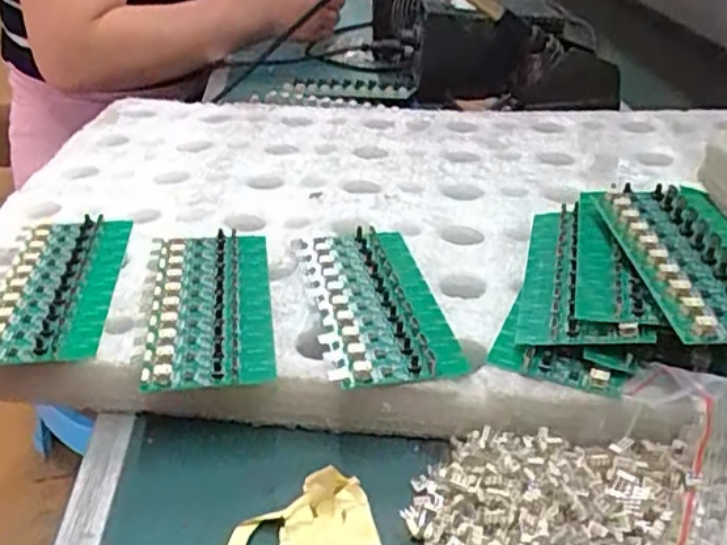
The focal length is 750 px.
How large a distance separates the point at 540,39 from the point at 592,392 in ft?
1.49

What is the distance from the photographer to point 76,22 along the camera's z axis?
2.724 ft

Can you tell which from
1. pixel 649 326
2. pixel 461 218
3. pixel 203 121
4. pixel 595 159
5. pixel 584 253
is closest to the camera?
pixel 649 326

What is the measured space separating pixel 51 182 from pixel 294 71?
0.38 m

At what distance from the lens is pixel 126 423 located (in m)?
0.38

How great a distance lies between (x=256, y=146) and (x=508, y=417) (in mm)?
334

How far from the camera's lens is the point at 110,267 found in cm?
43.1

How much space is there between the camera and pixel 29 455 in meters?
1.35

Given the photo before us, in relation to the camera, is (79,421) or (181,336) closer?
(181,336)

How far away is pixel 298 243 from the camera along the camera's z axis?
0.46 metres

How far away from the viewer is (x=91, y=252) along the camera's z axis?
0.44 meters

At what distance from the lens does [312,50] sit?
920 mm

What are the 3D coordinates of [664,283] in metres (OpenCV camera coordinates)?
(0.141, 0.005, 0.354)

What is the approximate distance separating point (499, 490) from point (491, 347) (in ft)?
0.25

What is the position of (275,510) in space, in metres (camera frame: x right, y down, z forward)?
(-0.038, 0.102, 0.323)

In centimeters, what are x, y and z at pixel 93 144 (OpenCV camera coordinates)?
(-21.7, -10.3, 59.8)

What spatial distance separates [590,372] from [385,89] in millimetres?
476

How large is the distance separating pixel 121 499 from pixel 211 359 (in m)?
0.07

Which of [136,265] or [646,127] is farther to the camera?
[646,127]

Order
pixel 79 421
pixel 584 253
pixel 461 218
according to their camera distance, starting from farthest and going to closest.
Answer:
pixel 79 421, pixel 461 218, pixel 584 253

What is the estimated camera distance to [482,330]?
386 mm

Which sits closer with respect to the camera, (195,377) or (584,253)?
(195,377)

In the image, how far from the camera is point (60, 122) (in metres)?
0.98
